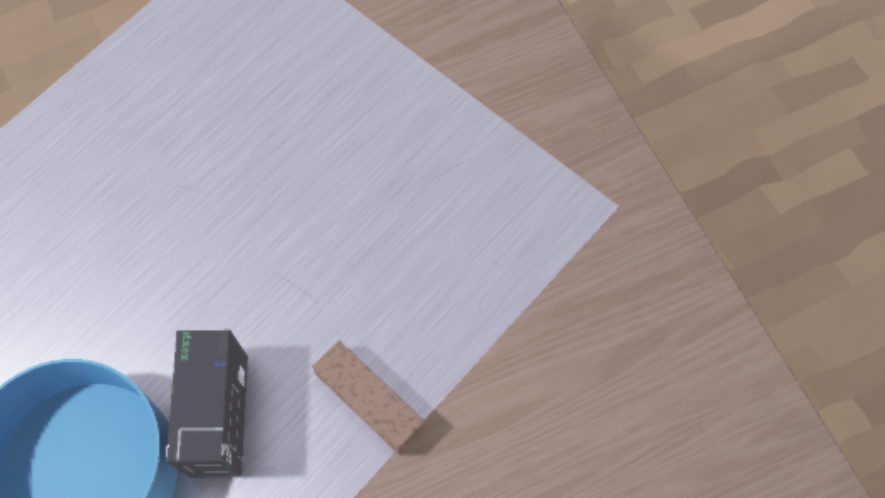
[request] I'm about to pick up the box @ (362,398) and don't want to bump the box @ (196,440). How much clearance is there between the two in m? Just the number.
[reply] 0.045
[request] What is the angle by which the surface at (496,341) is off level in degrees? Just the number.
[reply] 2
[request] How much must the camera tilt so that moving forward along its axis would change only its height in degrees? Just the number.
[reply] 24
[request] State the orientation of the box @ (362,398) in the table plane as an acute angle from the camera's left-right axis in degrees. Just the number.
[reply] 44
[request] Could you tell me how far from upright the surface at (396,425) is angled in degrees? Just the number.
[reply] 90
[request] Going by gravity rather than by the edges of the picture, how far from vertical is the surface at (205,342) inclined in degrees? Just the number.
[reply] 90
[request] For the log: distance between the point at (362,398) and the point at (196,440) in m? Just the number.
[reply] 0.104
